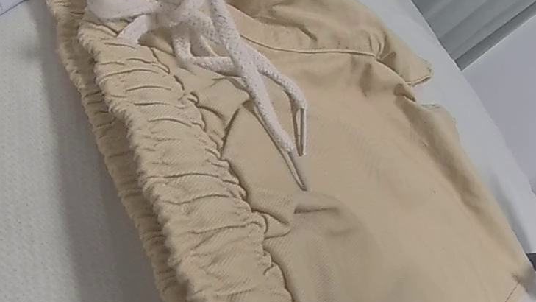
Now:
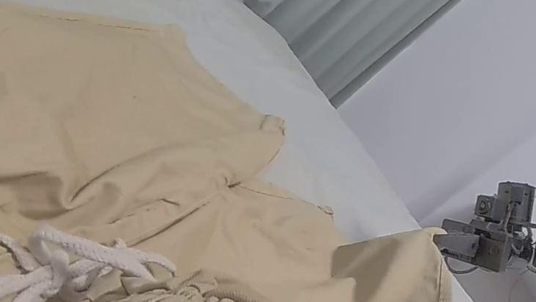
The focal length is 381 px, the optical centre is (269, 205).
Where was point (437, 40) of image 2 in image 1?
out of view
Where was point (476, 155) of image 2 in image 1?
out of view
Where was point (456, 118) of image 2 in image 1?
out of view
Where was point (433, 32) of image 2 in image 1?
out of view
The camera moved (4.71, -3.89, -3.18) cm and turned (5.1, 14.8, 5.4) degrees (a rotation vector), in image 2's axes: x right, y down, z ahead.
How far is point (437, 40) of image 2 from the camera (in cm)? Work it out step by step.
In image 1: out of view, so can't triangulate
Estimated depth ≈ 209.8 cm
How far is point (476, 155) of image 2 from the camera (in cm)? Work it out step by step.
In image 1: out of view, so can't triangulate
Estimated depth ≈ 215.7 cm
